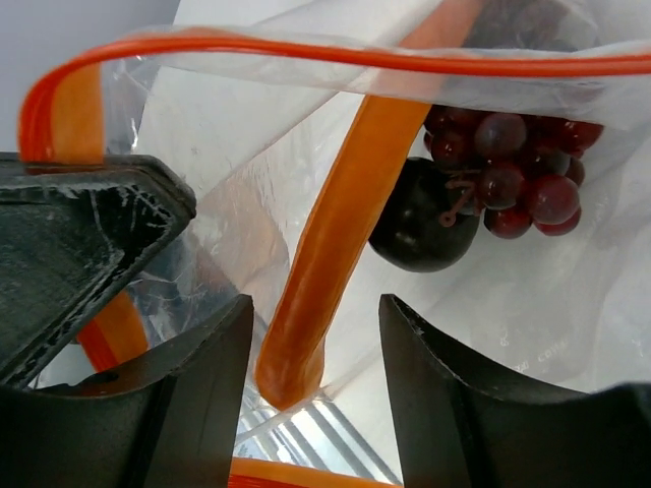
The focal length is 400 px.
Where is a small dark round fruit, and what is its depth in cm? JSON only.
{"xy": [507, 224], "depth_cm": 17.4}
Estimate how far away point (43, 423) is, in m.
0.042
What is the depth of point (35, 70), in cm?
49.9
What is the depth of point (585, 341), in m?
0.206
